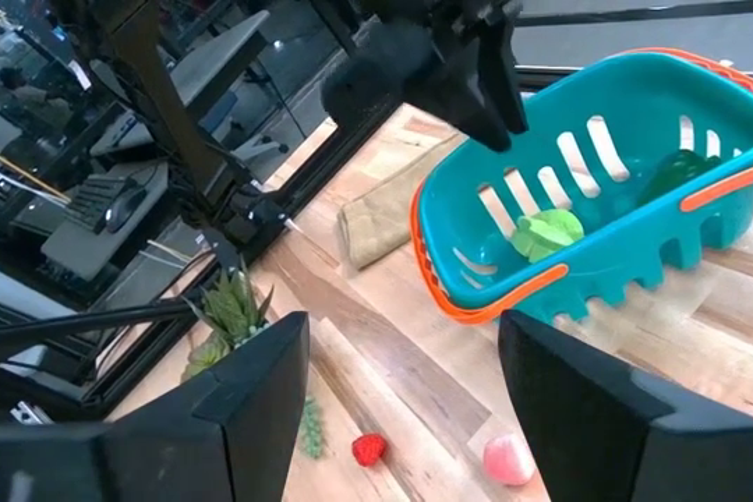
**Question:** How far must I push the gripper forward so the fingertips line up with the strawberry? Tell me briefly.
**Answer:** The strawberry is 18.5 centimetres ahead.

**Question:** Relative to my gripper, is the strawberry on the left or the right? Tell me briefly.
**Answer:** Left, I think.

